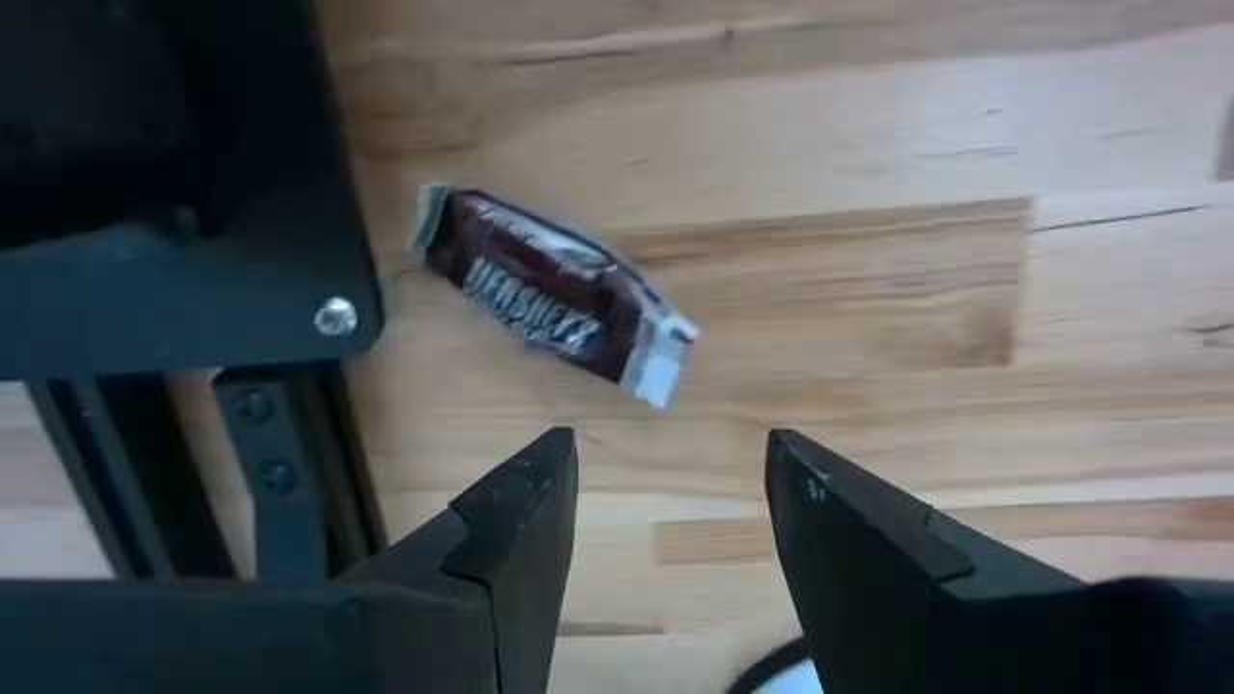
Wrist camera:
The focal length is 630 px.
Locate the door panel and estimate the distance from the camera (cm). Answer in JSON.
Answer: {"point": null, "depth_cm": null}
